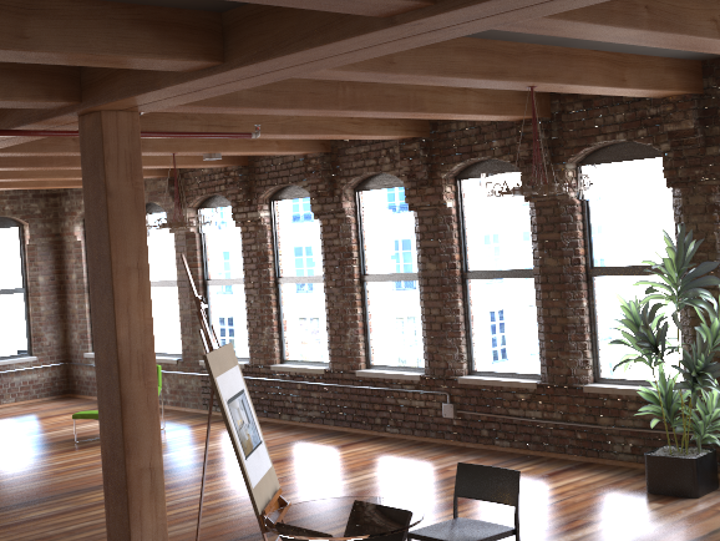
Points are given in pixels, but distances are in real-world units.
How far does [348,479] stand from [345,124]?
3.28 m

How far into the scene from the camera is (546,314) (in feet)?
34.2

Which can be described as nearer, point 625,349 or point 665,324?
point 665,324

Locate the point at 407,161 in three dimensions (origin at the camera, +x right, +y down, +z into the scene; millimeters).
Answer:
(479, -1104, 11209)

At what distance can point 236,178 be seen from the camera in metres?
13.2

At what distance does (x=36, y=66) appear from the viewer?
6.54 meters

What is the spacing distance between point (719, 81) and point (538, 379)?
3263mm

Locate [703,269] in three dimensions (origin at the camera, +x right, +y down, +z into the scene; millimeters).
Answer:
(2570, -9, 8560)

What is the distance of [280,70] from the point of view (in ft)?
19.1

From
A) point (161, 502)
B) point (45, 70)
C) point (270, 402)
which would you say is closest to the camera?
point (45, 70)

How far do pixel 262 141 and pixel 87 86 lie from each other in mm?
4916

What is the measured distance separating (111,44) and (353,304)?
289 inches

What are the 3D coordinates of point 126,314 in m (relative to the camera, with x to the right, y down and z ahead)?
(-1.49, 0.28, 6.95)

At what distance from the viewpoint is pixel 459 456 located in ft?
35.2

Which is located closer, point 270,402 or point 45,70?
point 45,70

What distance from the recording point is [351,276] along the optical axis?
40.4ft

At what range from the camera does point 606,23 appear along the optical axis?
5.54 meters

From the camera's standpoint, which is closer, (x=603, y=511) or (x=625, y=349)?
(x=603, y=511)

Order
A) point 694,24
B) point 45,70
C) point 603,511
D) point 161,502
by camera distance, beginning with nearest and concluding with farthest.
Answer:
point 694,24 → point 45,70 → point 161,502 → point 603,511

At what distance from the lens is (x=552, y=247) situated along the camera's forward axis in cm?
1032

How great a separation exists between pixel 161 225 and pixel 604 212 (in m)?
4.12

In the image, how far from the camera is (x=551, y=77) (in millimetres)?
7692

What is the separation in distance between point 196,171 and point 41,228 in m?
3.78
